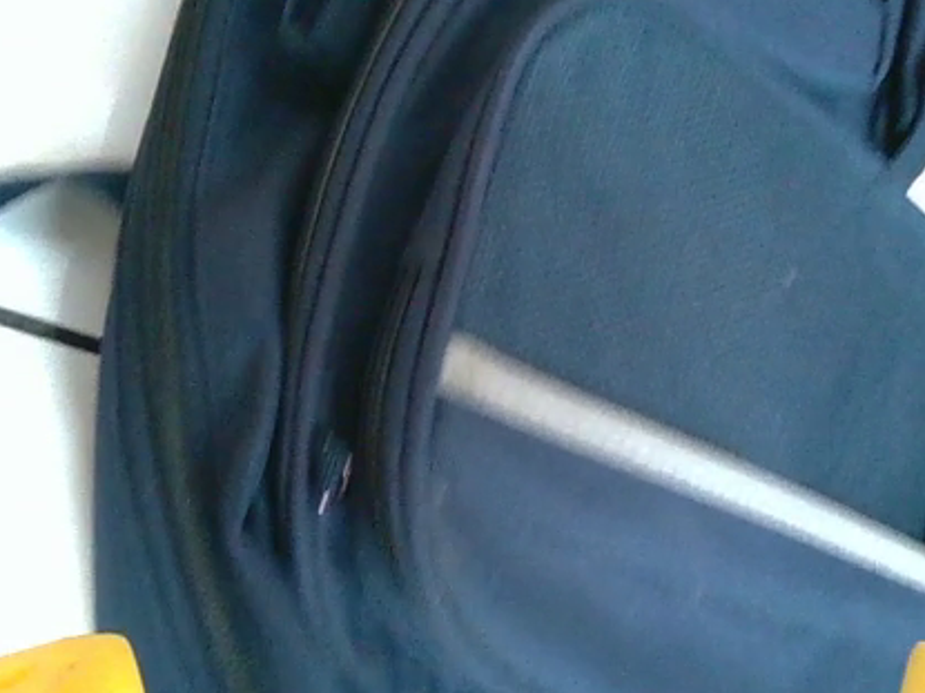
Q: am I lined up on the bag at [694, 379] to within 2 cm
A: no
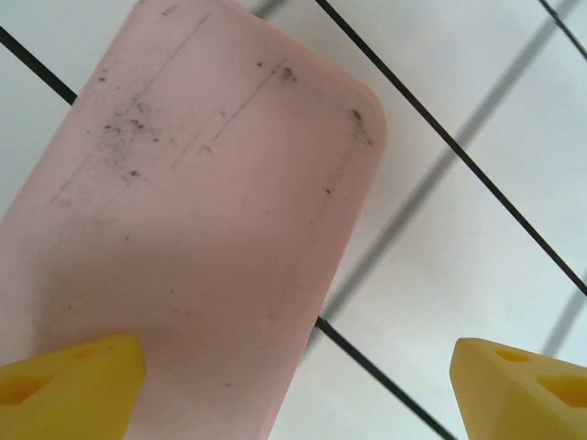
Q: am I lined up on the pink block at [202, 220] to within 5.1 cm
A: yes
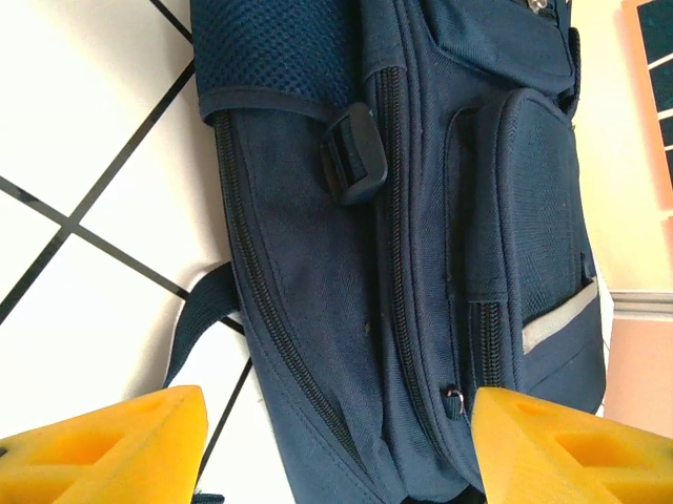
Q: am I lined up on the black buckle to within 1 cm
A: no
